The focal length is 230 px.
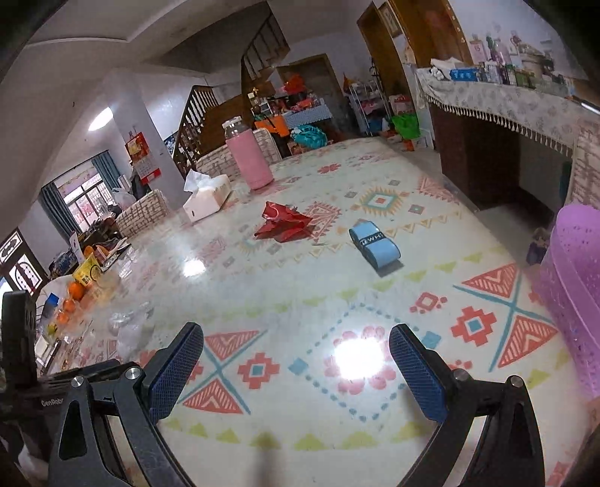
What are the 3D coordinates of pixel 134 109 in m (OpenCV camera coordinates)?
(-2.103, -1.943, 1.953)

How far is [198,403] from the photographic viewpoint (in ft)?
0.512

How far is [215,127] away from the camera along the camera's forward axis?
3.496m

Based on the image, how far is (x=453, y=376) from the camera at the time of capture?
2.39 inches

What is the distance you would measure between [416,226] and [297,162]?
46.7cm

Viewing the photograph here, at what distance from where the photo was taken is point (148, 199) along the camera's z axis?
86.1 cm

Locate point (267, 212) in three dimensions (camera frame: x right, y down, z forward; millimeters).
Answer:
(-43, -69, 342)

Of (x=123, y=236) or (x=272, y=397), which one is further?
(x=123, y=236)

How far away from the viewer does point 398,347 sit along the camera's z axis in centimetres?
9.8

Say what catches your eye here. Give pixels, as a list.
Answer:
- purple perforated basket [573,295]
- yellow box [80,281]

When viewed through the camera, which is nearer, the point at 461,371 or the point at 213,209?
the point at 461,371

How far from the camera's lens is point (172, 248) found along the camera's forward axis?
471 millimetres

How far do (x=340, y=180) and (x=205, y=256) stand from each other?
0.886 ft

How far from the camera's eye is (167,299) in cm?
31.0

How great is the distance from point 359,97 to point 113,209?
605.6cm

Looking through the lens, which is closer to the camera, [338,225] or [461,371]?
[461,371]

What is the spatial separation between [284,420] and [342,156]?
536 mm

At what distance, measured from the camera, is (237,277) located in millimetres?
281
